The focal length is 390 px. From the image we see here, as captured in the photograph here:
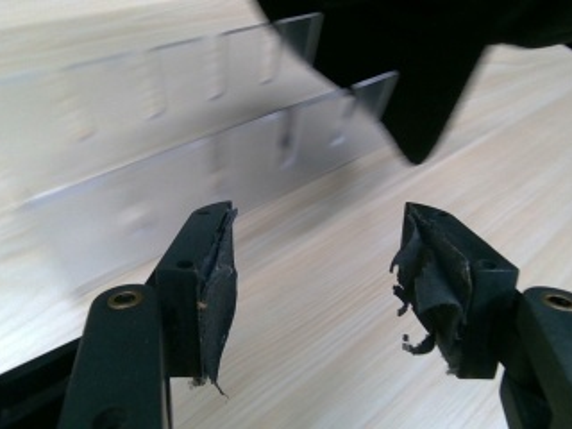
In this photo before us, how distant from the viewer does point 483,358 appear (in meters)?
0.076

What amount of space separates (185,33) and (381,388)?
0.298m

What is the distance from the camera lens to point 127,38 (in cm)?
29.9

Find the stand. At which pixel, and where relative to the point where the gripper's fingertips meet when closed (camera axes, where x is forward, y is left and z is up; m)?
(202, 152), offset (0.040, 0.043, 0.032)

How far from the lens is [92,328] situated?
0.199 feet

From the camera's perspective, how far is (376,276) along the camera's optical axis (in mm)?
210

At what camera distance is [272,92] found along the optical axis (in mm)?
257

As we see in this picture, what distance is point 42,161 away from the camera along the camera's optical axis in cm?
18.8

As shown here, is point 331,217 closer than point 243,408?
No

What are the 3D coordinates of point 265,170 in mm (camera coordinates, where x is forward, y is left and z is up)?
(194, 10, 22)

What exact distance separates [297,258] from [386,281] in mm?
50

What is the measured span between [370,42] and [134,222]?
0.516ft

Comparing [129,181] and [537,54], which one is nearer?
[129,181]

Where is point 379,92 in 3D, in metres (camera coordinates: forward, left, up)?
(0.210, -0.051, 0.066)

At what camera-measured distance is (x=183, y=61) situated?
0.196 m

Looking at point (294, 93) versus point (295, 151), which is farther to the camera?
point (294, 93)

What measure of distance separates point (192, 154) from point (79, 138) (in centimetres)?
7.9

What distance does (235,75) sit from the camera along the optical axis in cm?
22.6
